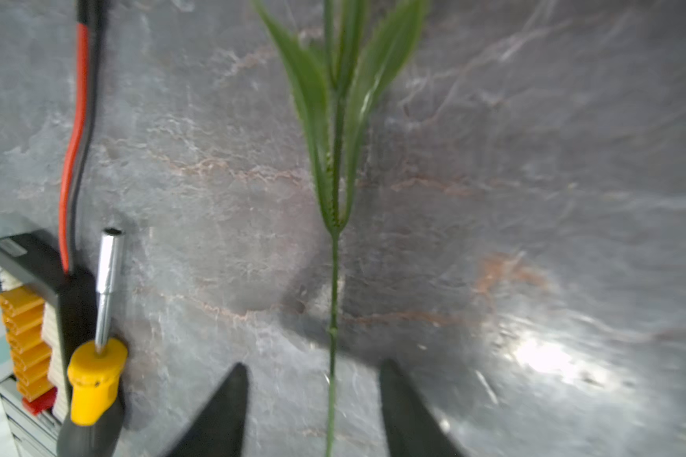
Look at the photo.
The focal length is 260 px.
- the depth at the stem near column 336, row 234? A rough figure will do.
- 90 mm
- In the end effector's frame, where vertically is the stem near column 336, row 234 compared with the gripper's line of pointing? A rough figure will do.
- Up: 46 mm
- Which way is the stem near column 336, row 234 from the fingertips, left or right, and how far? A rough figure will do.
- Right: 8 mm
